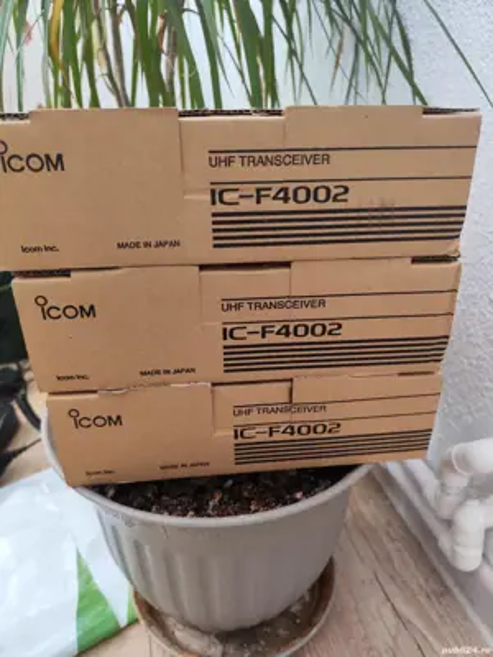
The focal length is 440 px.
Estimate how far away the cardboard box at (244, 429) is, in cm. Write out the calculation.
Opposite edges: (53, 441), (436, 412)
Actual size ≈ 32.0 cm
Size in pixels = √((436 - 53)² + (441 - 412)²) = 384 px
Distance = focal length × actual size / size in pixels = 440 × 32.0 / 384 = 36.7 cm
